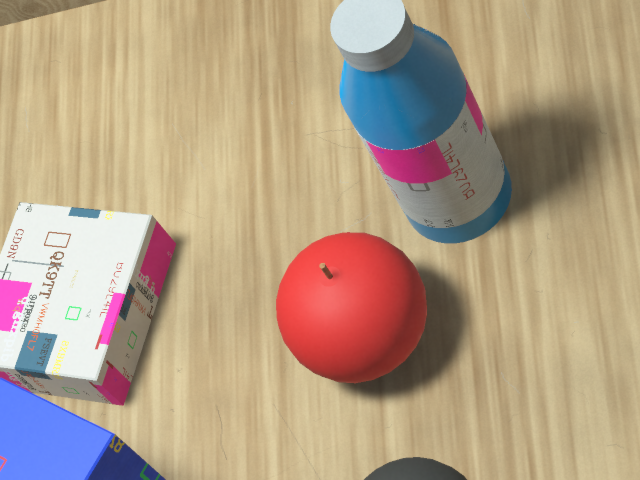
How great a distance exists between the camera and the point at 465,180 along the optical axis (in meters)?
0.740

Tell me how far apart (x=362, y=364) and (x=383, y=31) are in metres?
0.142

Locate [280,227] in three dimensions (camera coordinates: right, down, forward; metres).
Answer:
(-0.018, -0.006, 0.813)

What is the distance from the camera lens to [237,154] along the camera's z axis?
0.841 metres

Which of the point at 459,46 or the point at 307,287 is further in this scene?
the point at 459,46

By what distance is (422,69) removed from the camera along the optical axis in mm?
688

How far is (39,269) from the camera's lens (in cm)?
80.8

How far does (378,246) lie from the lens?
28.84 inches

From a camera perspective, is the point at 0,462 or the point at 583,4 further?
the point at 583,4

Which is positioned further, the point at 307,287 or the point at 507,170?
the point at 507,170

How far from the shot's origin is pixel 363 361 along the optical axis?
28.51 inches

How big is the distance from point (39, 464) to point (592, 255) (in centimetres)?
25.1

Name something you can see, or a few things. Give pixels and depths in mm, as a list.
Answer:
- bottle [419,121]: 697 mm

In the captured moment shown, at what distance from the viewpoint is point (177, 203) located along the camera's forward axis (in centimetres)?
83.9

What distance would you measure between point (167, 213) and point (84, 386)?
0.100 metres

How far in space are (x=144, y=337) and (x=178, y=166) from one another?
3.59 inches

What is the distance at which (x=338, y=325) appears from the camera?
0.717 metres

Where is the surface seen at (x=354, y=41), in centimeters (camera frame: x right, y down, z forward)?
(1.3, -7.6, 67.3)
